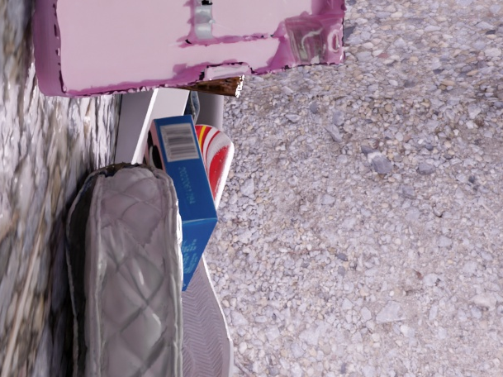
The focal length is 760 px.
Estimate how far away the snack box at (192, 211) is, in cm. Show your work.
Edge pixels: (154, 120), (192, 277)
Physical span ~ 12.7 cm
Span in the image = sqrt((192 - 154)**2 + (277 - 120)**2) = 162 px
Distance = focal length * physical span / span in the image = 760 * 12.7 / 162 = 59.6 cm
